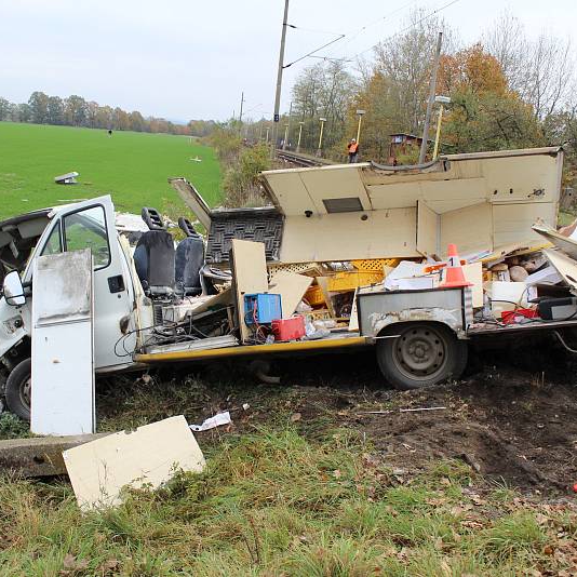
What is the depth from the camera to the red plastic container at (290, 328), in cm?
641.4
